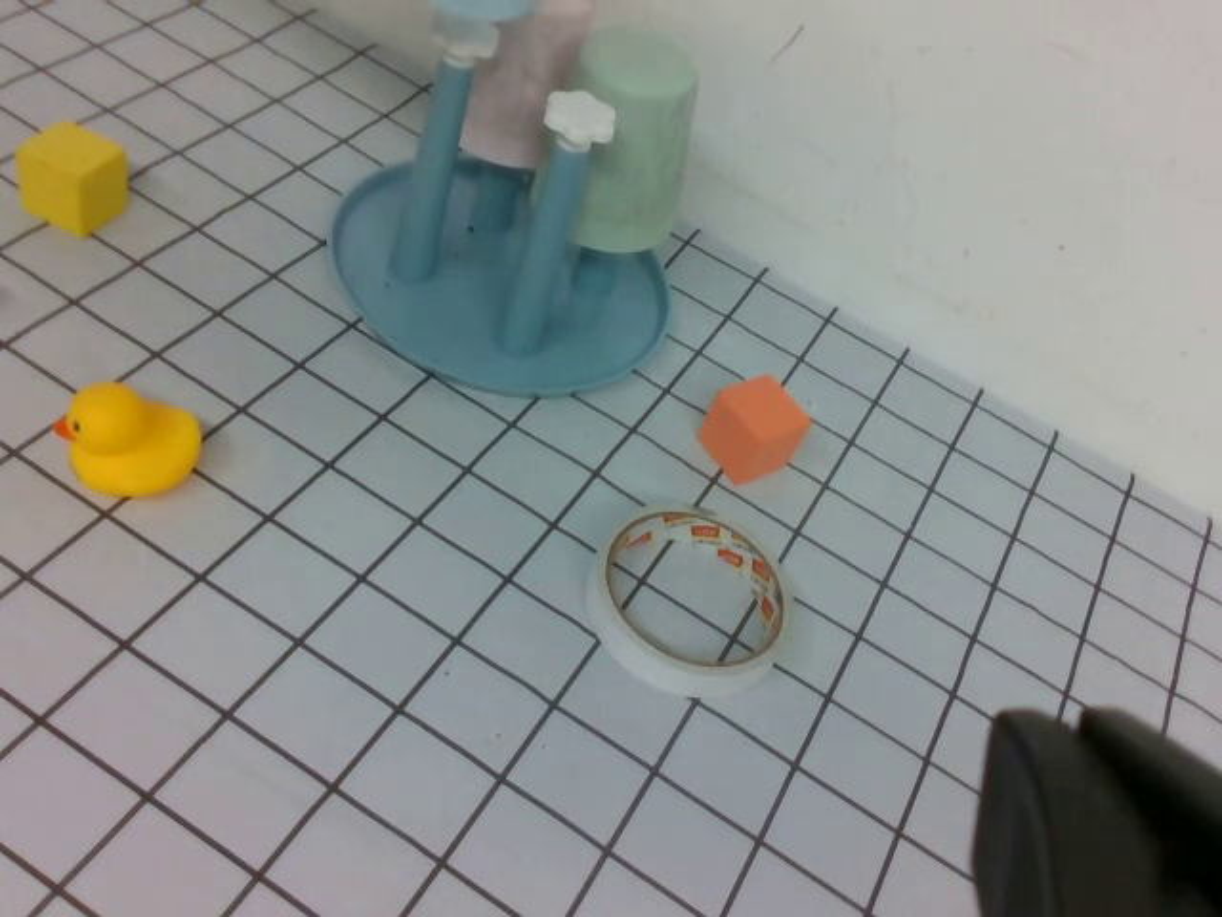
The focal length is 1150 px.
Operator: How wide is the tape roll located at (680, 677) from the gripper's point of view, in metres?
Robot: 0.090 m
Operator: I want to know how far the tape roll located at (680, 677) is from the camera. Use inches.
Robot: 19.3 in
